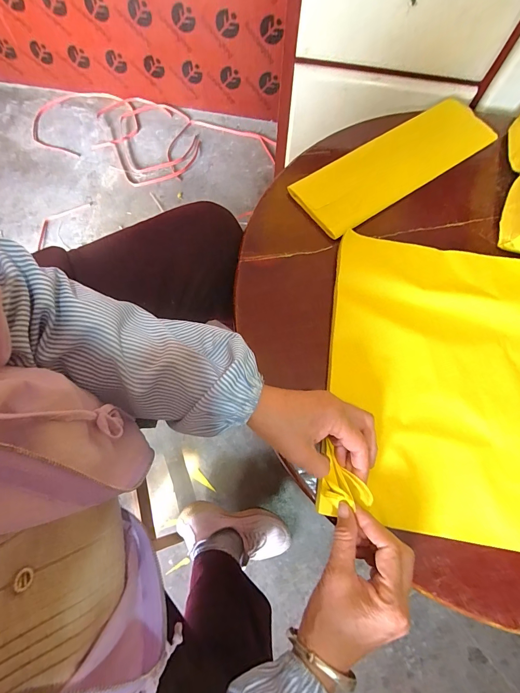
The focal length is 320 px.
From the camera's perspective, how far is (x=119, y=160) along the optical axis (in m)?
1.137

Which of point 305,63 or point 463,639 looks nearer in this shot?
point 305,63

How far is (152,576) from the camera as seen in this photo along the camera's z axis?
0.264 meters

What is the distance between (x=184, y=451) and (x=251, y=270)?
0.572 m

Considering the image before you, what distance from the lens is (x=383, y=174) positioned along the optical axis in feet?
1.630

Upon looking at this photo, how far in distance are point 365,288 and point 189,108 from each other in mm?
1257

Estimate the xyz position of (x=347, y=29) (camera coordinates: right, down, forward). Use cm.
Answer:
(14.6, -52.5, 53.2)

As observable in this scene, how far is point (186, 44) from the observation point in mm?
1038

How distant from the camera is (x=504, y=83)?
56.4 centimetres

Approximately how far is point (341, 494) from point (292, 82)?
732 mm

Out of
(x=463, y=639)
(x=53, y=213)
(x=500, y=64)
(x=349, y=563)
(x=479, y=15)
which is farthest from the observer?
(x=53, y=213)

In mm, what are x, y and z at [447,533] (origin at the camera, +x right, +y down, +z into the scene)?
(191, 190, 326)

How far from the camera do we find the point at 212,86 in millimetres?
1149

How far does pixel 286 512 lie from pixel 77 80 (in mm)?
1636

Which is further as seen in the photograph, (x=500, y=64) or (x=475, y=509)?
(x=500, y=64)

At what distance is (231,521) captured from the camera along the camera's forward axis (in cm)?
68.4

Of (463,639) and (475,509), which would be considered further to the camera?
(463,639)

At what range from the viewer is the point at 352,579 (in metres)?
0.278

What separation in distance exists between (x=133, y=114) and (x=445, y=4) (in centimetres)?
109.6

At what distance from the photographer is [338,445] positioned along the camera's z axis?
349 mm

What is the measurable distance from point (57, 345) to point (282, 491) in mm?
701

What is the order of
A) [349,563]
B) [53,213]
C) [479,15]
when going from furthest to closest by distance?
[53,213] > [479,15] > [349,563]

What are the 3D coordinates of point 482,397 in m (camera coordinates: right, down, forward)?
(0.257, 0.059, 0.372)
